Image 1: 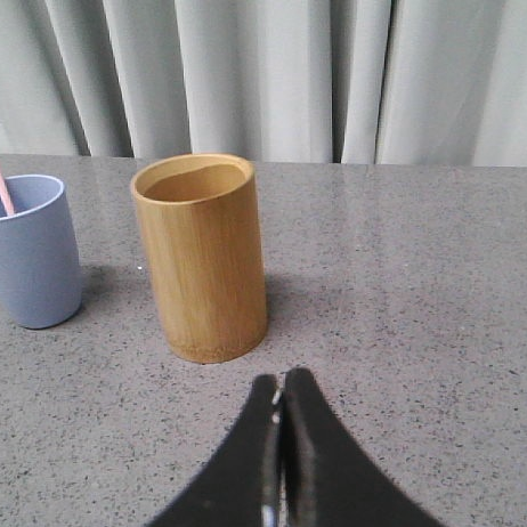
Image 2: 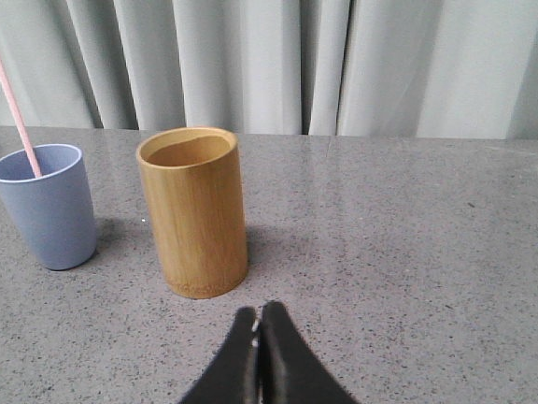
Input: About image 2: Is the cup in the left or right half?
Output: left
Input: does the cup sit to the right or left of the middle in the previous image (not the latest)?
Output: left
